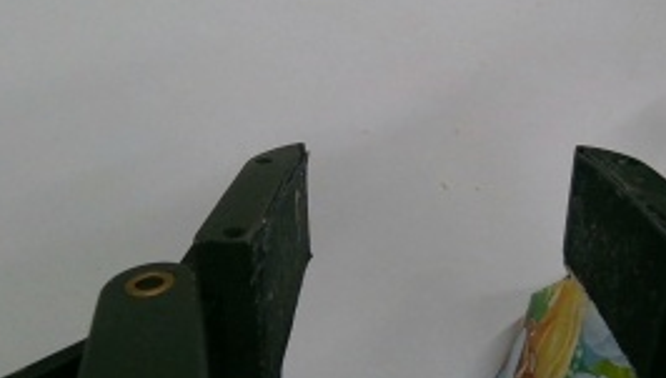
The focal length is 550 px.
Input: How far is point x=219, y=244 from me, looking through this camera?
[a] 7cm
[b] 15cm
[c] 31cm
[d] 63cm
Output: a
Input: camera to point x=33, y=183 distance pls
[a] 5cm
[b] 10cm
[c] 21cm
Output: c
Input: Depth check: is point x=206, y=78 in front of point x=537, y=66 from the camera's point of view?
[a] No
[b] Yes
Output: b
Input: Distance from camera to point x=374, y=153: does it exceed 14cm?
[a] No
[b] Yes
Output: b
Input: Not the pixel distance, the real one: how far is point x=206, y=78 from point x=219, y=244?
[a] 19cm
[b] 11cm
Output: a
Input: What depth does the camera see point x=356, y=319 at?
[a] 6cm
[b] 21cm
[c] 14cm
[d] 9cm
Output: b
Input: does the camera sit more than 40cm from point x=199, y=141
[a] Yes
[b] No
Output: b
